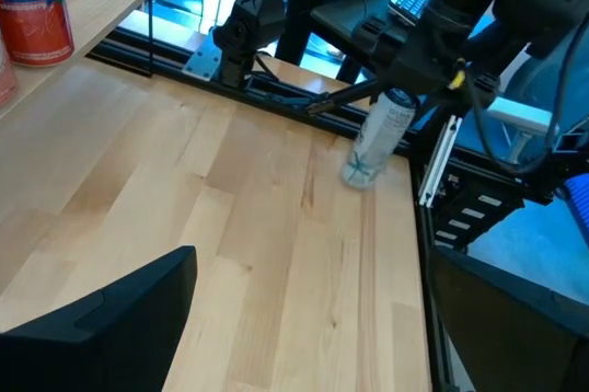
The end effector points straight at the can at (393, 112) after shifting 15 cm right and 0 cm up.
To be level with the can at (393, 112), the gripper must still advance 39 cm.
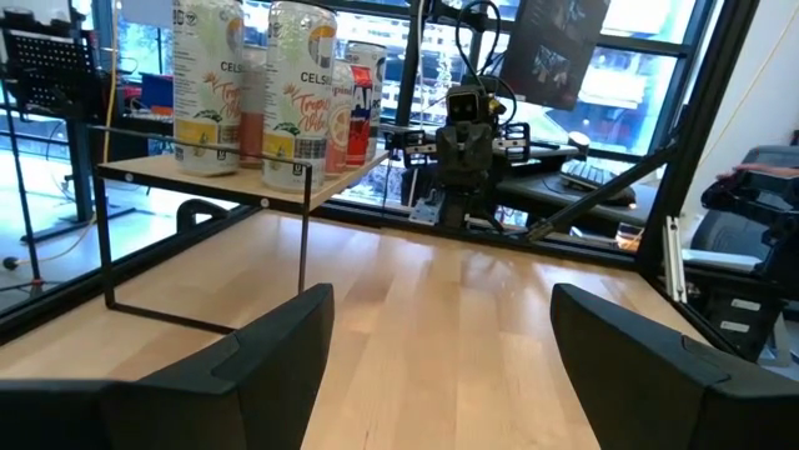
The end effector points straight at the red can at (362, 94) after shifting 6 cm left and 4 cm up.
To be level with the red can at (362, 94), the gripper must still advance 40 cm.
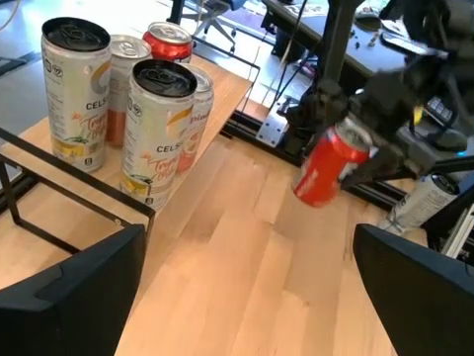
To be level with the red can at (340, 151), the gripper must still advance 31 cm.
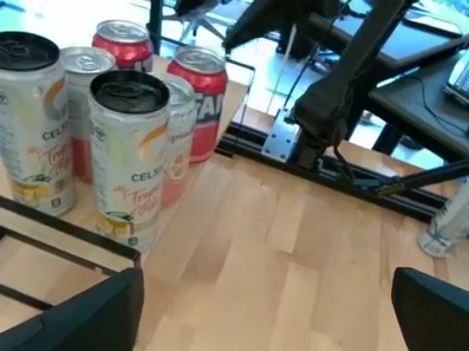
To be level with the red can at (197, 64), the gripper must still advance 31 cm.
